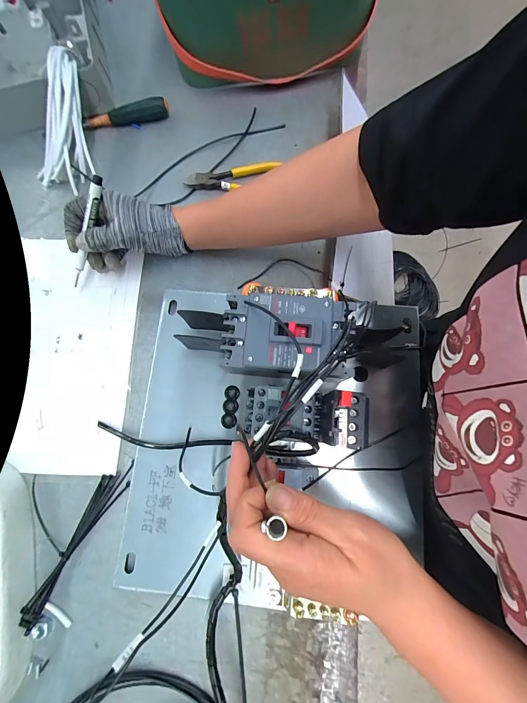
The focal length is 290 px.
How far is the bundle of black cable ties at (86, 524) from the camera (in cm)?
31.0
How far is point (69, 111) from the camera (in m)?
0.382
